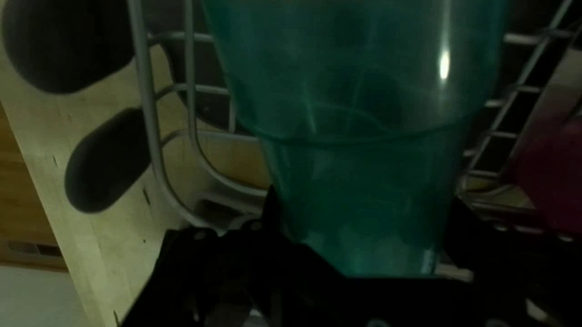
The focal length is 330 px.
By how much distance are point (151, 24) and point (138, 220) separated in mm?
211

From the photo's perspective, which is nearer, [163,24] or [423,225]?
[423,225]

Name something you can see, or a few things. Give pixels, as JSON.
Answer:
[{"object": "green cup", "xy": [364, 181]}]

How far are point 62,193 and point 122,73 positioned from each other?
0.155 m

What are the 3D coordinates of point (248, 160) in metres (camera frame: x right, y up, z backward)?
(-0.040, 0.004, -0.292)

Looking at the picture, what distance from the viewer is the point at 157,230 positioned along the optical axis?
35.1 centimetres

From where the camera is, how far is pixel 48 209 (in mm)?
336

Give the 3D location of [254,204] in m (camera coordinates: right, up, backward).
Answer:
(-0.032, -0.033, -0.278)

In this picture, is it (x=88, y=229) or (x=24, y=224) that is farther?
(x=24, y=224)

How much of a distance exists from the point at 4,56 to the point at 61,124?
0.059m

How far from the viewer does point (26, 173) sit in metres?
1.583

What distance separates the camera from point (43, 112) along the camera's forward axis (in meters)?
0.269

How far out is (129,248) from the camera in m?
0.371

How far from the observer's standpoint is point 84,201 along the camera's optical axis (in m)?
0.138

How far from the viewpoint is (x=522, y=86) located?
0.634ft

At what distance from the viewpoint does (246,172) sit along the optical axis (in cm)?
30.0

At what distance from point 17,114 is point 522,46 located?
365 mm

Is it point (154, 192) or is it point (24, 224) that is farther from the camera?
point (24, 224)
